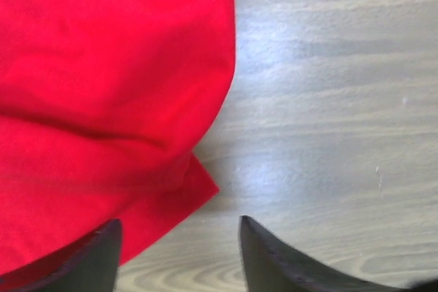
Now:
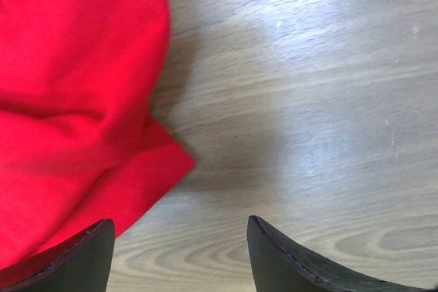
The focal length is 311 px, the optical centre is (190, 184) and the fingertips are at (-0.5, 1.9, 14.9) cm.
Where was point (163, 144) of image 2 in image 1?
[192, 171]
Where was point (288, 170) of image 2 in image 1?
[296, 201]
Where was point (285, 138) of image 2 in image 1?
[296, 175]
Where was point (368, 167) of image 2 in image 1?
[360, 204]
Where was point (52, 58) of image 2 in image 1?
[117, 85]
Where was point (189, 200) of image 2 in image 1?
[205, 224]
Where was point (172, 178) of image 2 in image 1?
[195, 202]
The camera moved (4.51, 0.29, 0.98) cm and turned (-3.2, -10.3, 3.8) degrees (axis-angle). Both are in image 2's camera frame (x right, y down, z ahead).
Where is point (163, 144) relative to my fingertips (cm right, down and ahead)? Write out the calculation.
In image 1: (192, 171)
Lens distortion: small
With the camera's turn undone = (192, 171) rotated by (3.2, 10.3, -3.8) degrees = (247, 151)
Parallax in x = 247 - 163 = 84 px
Pixels from centre = 247 - 190 = 57 px
Depth = (focal length * move right - pixels from centre * move ahead) / parallax = (311 * 4.51 - 57 * 0.98) / 84 = (1402.61 - 55.86) / 84 = 1346.75 / 84 = 16.0 cm
Right of the camera = (x - centre x) * depth / focal length = (163 - 190) * 16.0 / 311 = -1.4 cm
Down from the camera = (y - centre y) * depth / focal length = (144 - 184) * 16.0 / 311 = -2.1 cm
Offset = (right, down, depth) - fingertips = (-1.4, -2.1, 16.0) - (-0.5, 1.9, 14.9) = (-0.9, -4.0, 1.1) cm
Between the fingers? no
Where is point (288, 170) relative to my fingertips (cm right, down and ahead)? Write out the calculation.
In image 1: (296, 201)
Lens distortion: small
With the camera's turn undone = (296, 201) rotated by (3.2, 10.3, -3.8) degrees = (363, 175)
Parallax in x = 363 - 288 = 75 px
Pixels from centre = 363 - 190 = 173 px
Depth = (focal length * move right - pixels from centre * move ahead) / parallax = (311 * 4.51 - 173 * 0.98) / 75 = (1402.61 - 169.54) / 75 = 1233.07 / 75 = 16.4 cm
Right of the camera = (x - centre x) * depth / focal length = (288 - 190) * 16.4 / 311 = 5.2 cm
Down from the camera = (y - centre y) * depth / focal length = (170 - 184) * 16.4 / 311 = -0.7 cm
Offset = (right, down, depth) - fingertips = (5.2, -0.7, 16.4) - (-0.5, 1.9, 14.9) = (5.7, -2.6, 1.5) cm
Between the fingers? no
